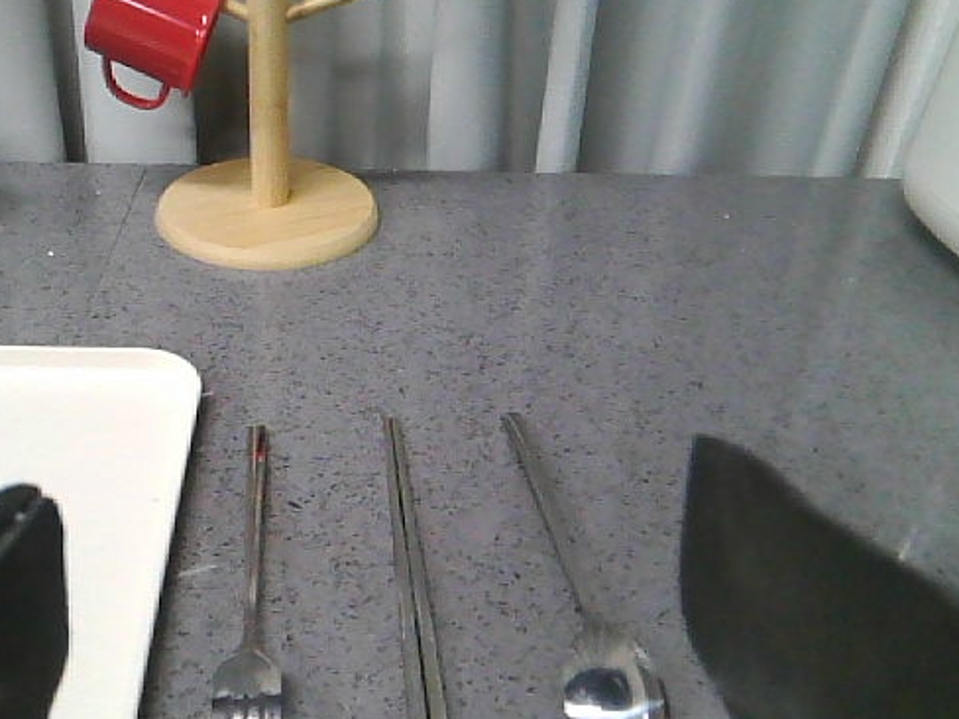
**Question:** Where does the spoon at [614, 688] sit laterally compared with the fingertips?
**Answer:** Right: 86mm.

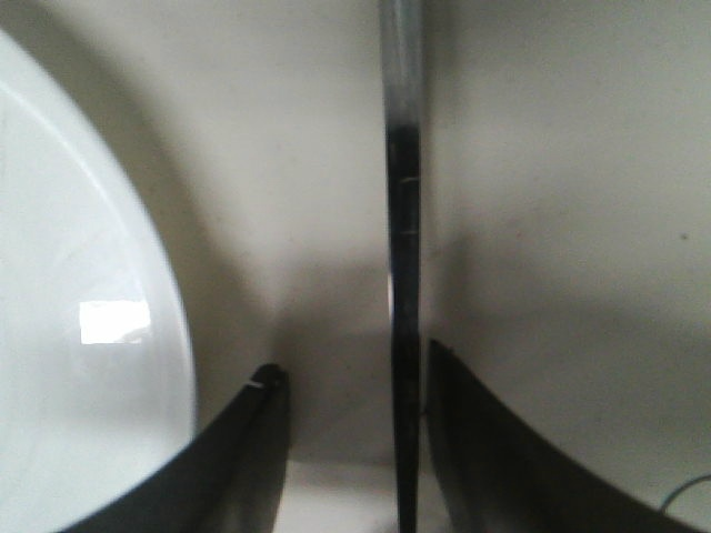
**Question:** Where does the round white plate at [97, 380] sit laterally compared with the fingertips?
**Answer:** Left: 59mm.

